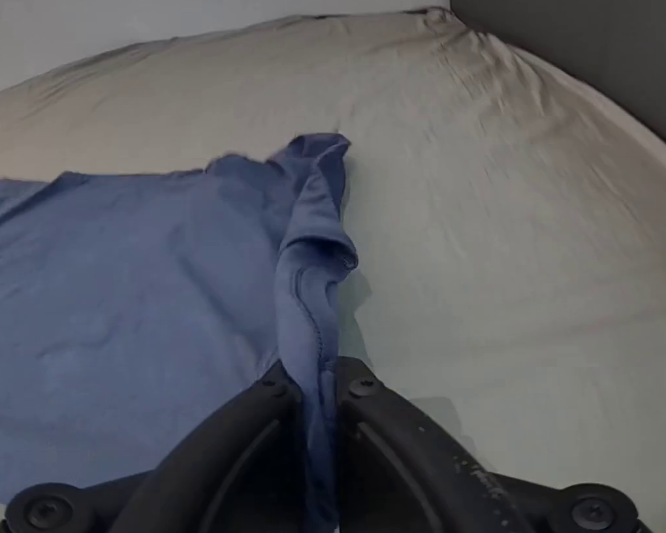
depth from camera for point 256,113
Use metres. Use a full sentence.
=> From the viewpoint of this photo, point 256,113 is 0.525 metres away.
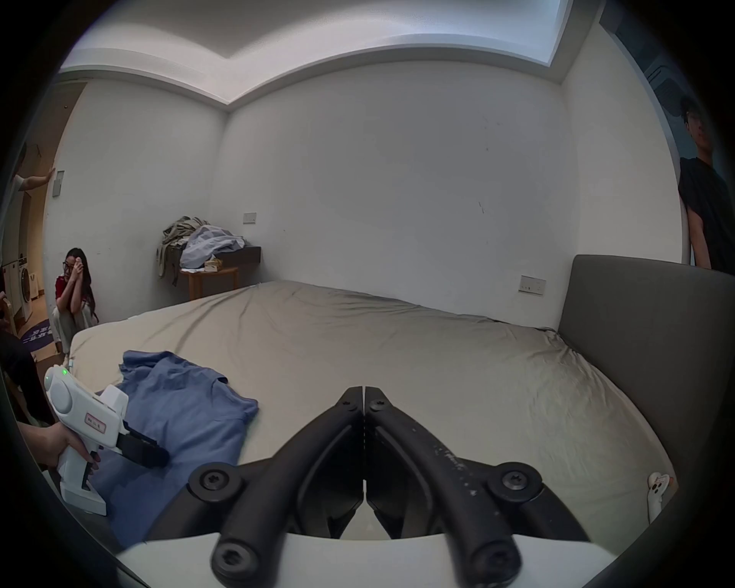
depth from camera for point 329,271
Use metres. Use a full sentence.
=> From the viewpoint of this photo, point 329,271 is 1.491 metres away.
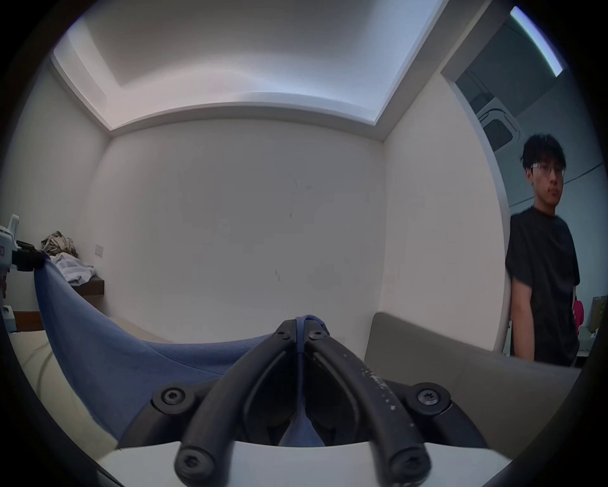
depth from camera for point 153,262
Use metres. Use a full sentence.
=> From the viewpoint of this photo, point 153,262 is 1.014 metres away.
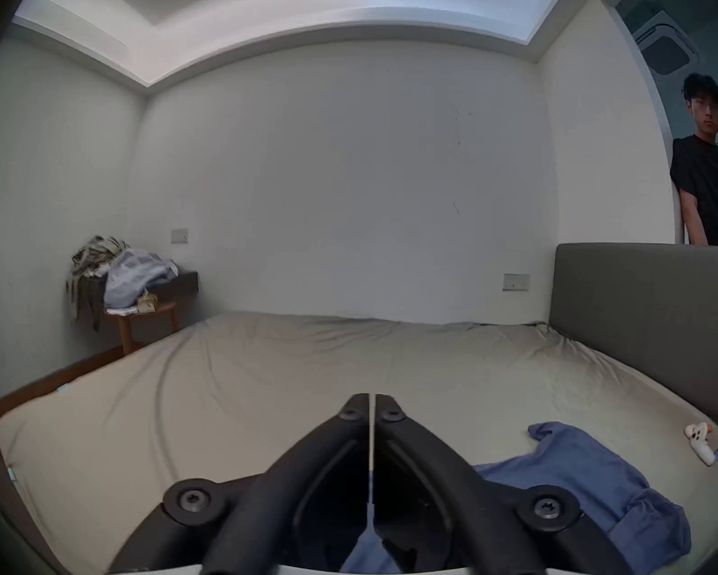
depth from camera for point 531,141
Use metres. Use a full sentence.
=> From the viewpoint of this photo, point 531,141 is 1.162 metres away.
